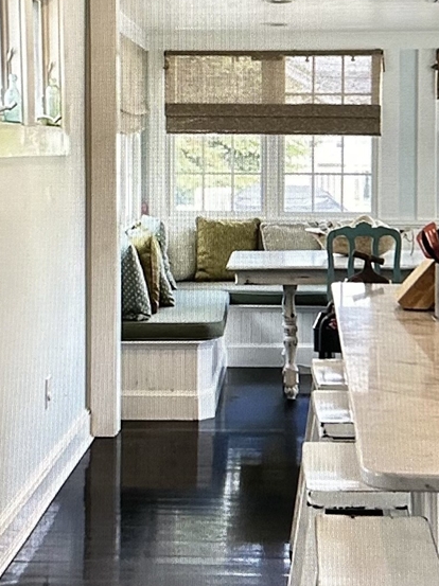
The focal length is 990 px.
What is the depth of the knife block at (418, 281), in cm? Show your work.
Edges: (425, 259), (425, 311)
Physical size ≈ 14.6 cm
Size in pixels = 311 - 259 = 52 px
Depth = focal length × physical size / size in pixels = 990 × 14.6 / 52 = 278.0 cm
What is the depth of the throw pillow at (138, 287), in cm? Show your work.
Edges: (131, 243), (132, 321)
Physical size ≈ 39.6 cm
Size in pixels = √((132 - 131)² + (321 - 243)²) = 78 px
Depth = focal length × physical size / size in pixels = 990 × 39.6 / 78 = 502.6 cm
